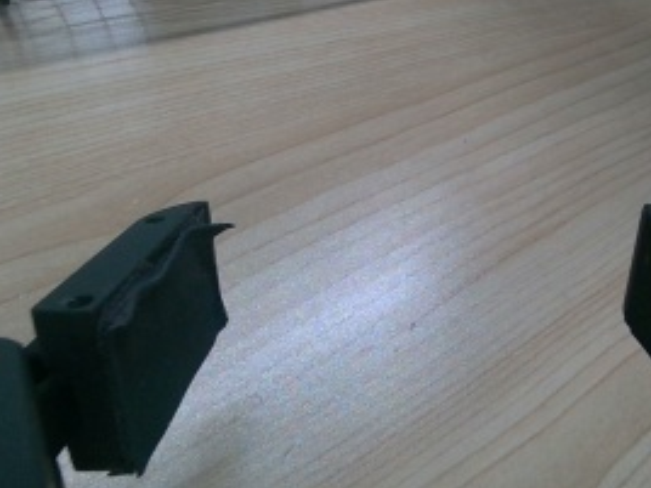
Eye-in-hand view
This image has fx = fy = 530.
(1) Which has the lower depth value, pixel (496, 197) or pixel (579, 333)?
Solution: pixel (579, 333)
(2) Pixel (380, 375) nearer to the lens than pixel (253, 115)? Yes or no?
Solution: Yes.
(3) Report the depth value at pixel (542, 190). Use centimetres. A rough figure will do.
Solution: 20
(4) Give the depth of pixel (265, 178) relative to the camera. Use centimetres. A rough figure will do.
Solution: 18
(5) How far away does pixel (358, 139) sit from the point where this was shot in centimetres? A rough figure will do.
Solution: 20
